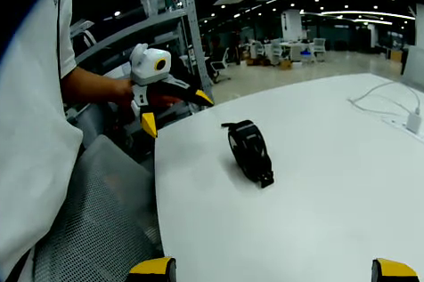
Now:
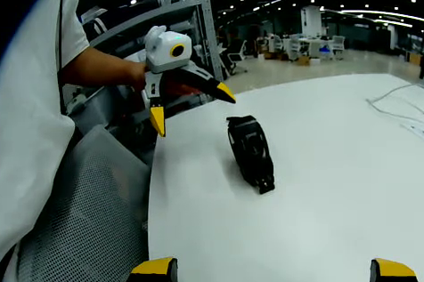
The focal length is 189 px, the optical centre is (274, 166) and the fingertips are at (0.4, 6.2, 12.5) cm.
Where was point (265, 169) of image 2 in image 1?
[265, 166]
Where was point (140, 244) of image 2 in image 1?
[150, 246]
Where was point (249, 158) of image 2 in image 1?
[250, 157]
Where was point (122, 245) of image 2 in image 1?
[133, 248]
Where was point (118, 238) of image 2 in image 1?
[129, 241]
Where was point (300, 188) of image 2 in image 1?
[296, 181]
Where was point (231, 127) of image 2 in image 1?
[232, 131]
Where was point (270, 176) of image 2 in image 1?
[270, 172]
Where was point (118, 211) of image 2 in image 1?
[127, 215]
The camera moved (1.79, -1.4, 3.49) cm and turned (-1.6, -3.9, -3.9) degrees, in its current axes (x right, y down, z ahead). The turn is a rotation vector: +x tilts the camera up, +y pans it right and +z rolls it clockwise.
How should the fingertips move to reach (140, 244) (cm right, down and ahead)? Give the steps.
Same point in image 1: (150, 246)
Lens distortion: too large to triangulate
Depth ≈ 22.4 cm
Right of the camera ≈ -21.1 cm
Down from the camera ≈ 12.2 cm
From the fingertips = (right, down, depth) − fingertips = (-21.1, 12.2, 22.4) − (0.4, 6.2, 12.5) = (-21.5, 6.0, 9.9) cm
Between the fingers? no
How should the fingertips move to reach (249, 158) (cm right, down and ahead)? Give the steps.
Same point in image 1: (250, 157)
Lens distortion: small
Without the rotation = (250, 157) rotated by (1.6, 3.9, 3.9) degrees = (264, 151)
Disparity in x = 264 − 249 = 15 px
Pixels from centre = 264 − 274 = -10 px
Depth = (focal length × move right − pixels from centre × move ahead) ÷ disparity = (189 × 1.79 − (-10) × 3.49) ÷ 15 = (338.31 − (-34.9)) ÷ 15 = 373.21 ÷ 15 = 24.9 cm
Right of the camera = (x − centre x) × depth ÷ focal length = (249 − 274) × 24.9 ÷ 189 = -3.3 cm
Down from the camera = (y − centre y) × depth ÷ focal length = (158 − 166) × 24.9 ÷ 189 = -1.1 cm
From the fingertips = (right, down, depth) − fingertips = (-3.3, -1.1, 24.9) − (0.4, 6.2, 12.5) = (-3.7, -7.3, 12.4) cm
Between the fingers? no
